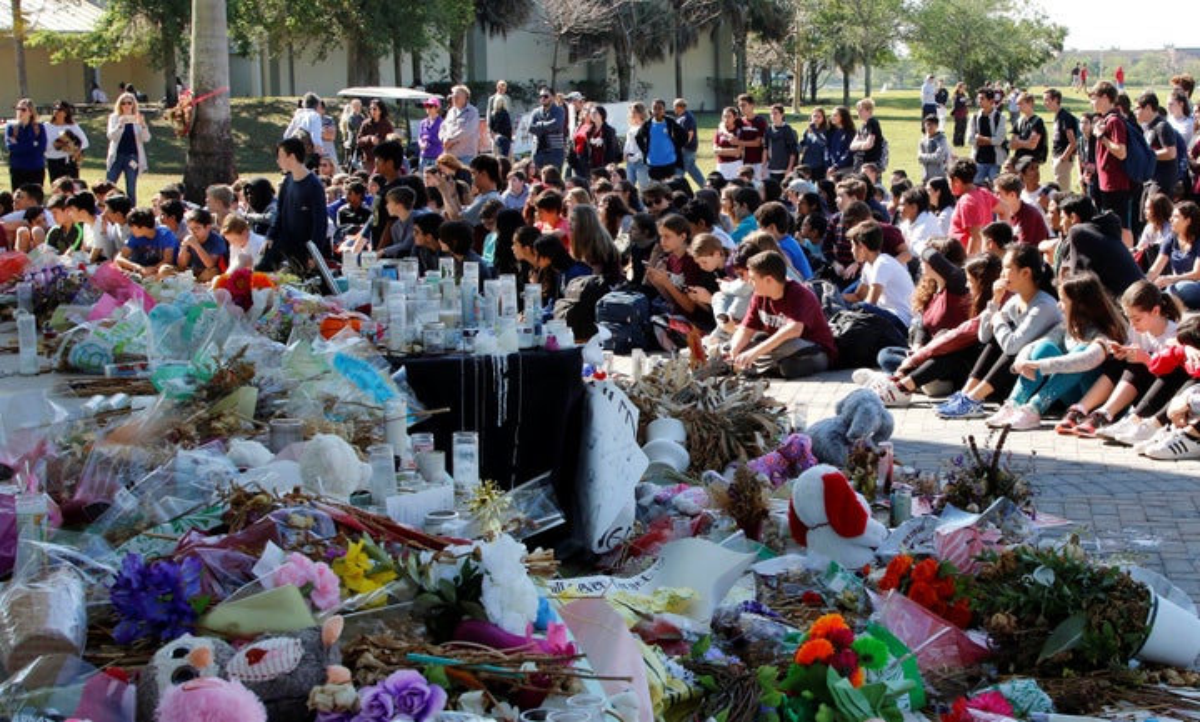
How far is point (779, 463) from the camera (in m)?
7.062
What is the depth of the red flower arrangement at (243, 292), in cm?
752.3
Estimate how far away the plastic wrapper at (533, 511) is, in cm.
506.6
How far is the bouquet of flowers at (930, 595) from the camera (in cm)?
525.8
